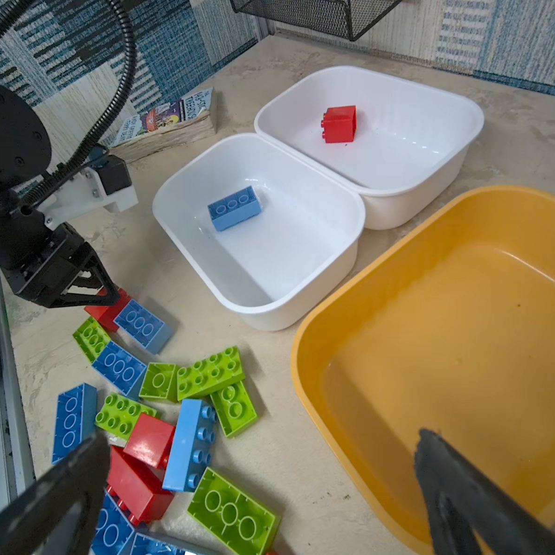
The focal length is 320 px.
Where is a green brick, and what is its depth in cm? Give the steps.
Position in the image: (212, 374)
Endpoints: (177, 389), (241, 361)
Span in pixels = sqrt((241 - 177)**2 + (389 - 361)**2) = 70 px
Physical span ~ 6.4 cm
Distance = focal length * physical span / span in pixels = 320 * 6.4 / 70 = 29.3 cm
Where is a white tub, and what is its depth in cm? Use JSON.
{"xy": [399, 164], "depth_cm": 39.0}
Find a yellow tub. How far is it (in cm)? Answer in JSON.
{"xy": [523, 333], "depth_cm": 25.5}
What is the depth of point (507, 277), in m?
0.281
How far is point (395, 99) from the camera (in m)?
0.391
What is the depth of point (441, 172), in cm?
30.4
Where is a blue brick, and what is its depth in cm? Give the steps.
Position in the image: (194, 434)
Endpoints: (173, 442), (209, 450)
Span in pixels = sqrt((209 - 173)**2 + (450 - 442)**2) = 37 px
Physical span ~ 3.1 cm
Distance = focal length * physical span / span in pixels = 320 * 3.1 / 37 = 26.8 cm
